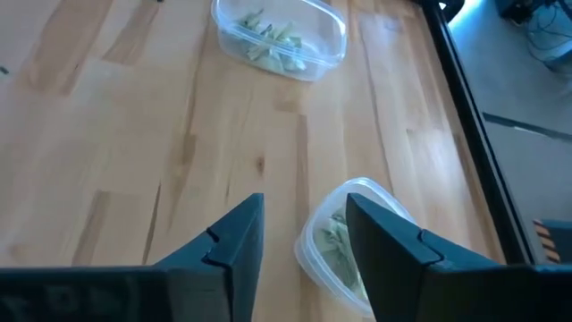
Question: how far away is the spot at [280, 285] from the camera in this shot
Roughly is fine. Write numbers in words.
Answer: Twenty-three centimetres

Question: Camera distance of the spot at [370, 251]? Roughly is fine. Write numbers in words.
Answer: Nine centimetres

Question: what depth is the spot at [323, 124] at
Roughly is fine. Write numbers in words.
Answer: Thirty-two centimetres

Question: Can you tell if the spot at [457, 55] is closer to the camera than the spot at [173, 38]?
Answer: No

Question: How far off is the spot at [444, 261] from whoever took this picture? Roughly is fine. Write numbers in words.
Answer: Six centimetres

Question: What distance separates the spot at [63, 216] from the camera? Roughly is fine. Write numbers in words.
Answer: Twenty centimetres

